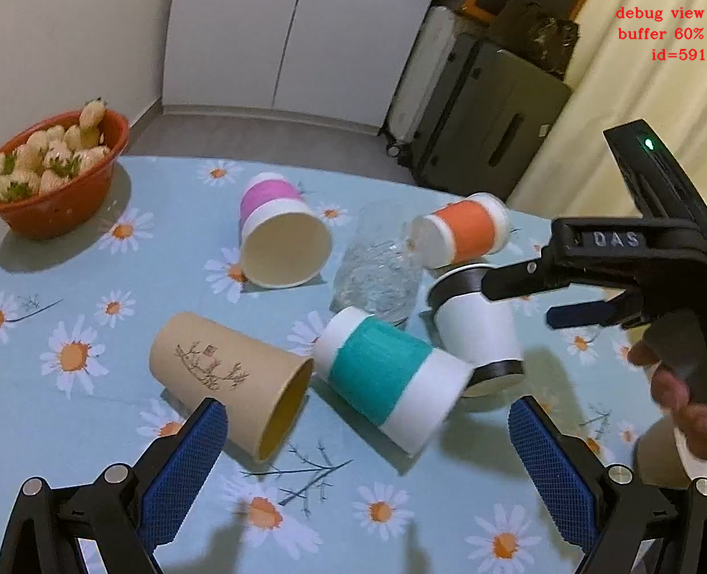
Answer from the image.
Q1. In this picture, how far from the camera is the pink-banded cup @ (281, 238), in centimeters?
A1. 25.8

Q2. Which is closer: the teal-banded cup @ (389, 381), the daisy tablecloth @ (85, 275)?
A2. teal-banded cup

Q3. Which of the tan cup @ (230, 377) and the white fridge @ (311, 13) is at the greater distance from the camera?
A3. white fridge

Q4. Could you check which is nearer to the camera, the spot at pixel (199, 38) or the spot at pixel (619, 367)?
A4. spot at pixel (619, 367)

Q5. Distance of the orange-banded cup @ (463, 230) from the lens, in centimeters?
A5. 33.2

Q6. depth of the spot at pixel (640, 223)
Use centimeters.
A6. 11.7

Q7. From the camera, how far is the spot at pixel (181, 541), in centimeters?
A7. 14.8

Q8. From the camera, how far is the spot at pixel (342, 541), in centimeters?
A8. 17.5

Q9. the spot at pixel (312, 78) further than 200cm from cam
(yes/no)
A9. No

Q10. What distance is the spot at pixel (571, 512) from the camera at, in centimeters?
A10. 5.9

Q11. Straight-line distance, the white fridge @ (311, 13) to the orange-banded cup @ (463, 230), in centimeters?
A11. 126.2

